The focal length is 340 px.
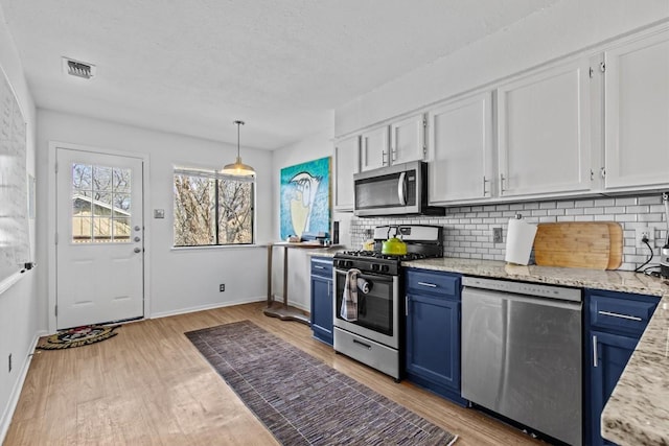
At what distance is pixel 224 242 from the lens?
5.12 metres

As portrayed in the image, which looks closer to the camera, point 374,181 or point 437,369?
point 437,369

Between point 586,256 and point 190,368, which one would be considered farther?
point 190,368

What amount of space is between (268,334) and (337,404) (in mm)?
1597

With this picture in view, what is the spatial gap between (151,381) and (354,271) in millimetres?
1778

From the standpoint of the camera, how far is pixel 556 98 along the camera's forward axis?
2.04 m

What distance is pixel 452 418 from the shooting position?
208 centimetres

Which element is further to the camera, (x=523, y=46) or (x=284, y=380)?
(x=284, y=380)

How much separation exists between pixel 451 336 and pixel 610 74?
1.76 meters

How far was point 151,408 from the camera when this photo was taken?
221 cm

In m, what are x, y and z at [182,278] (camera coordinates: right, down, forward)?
(-2.05, 0.75, 4.58)

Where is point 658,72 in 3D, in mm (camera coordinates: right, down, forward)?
(1617, -752, 1702)

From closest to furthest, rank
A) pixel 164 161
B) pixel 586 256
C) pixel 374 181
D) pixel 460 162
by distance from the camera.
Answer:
pixel 586 256 → pixel 460 162 → pixel 374 181 → pixel 164 161

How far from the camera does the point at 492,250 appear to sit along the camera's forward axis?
2.65 m

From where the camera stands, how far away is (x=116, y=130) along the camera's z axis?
4.09 meters

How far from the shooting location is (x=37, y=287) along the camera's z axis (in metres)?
3.54

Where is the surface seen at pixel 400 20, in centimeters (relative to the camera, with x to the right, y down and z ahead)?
(42, -129, 217)

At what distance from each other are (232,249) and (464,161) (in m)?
3.63

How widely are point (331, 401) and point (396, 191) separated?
5.54 ft

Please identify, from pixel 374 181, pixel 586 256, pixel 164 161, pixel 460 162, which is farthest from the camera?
pixel 164 161

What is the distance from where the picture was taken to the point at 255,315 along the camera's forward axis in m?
4.41

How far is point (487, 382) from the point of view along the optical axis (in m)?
2.03

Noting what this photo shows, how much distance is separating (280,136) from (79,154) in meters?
2.34
